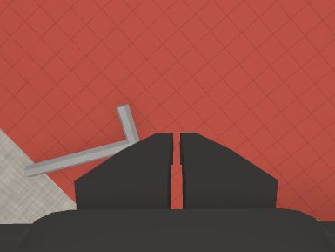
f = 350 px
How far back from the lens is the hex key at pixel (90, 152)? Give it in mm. 220 mm from the camera.
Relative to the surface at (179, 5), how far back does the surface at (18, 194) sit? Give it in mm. 41 mm more distance.
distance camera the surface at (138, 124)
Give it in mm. 220 mm, roughly.
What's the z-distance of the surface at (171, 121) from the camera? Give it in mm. The depth is 218 mm.
